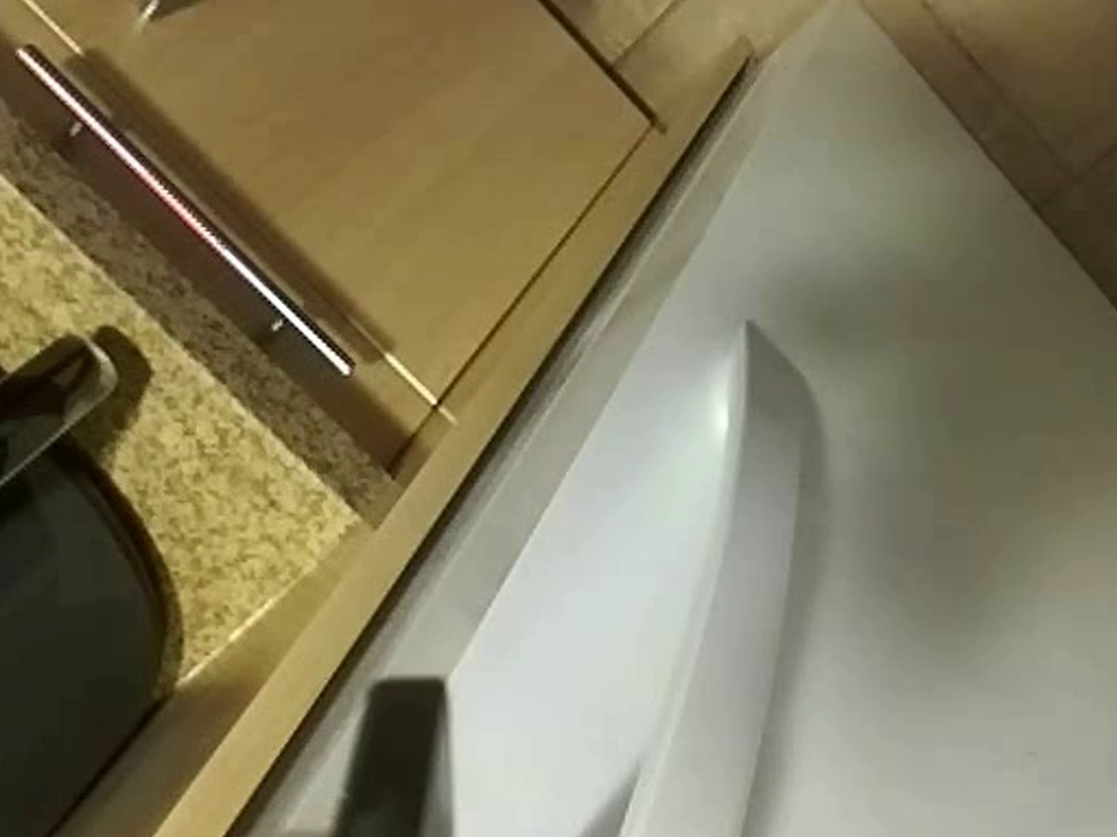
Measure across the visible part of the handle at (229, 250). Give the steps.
True size ≈ 21.2 cm
Edge pixels: (17, 50), (354, 368)
Apparent size = sqrt((354 - 17)^2 + (368 - 50)^2) = 463 px
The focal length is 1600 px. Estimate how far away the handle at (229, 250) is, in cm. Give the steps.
Distance from the camera = focal length * true size / apparent size = 1600 * 21.2 / 463 = 73.3 cm
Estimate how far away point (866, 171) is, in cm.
102.7
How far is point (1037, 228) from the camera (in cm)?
128.1
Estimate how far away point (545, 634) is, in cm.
50.1
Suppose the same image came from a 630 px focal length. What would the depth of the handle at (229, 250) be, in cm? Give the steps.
Distance from the camera = focal length * true size / apparent size = 630 * 21.2 / 463 = 28.8 cm
